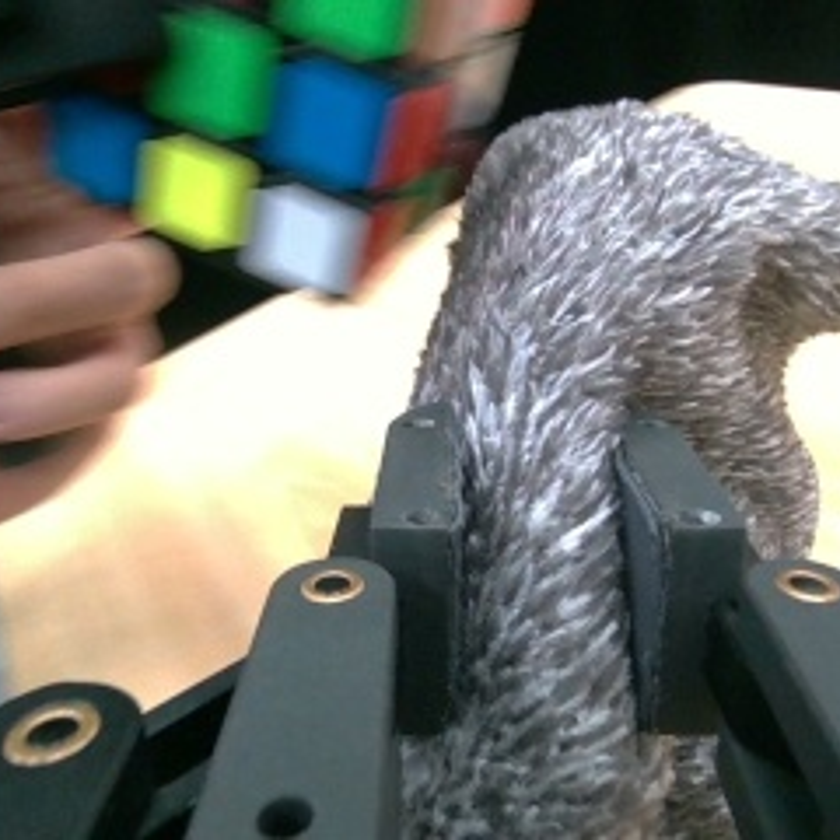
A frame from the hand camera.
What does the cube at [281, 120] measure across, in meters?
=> ~0.016 meters
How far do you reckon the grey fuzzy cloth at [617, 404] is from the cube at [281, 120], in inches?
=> ~2.4 inches
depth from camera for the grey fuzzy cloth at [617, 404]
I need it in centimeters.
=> ~9.3 centimeters
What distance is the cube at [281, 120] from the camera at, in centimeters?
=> ~10.7 centimeters
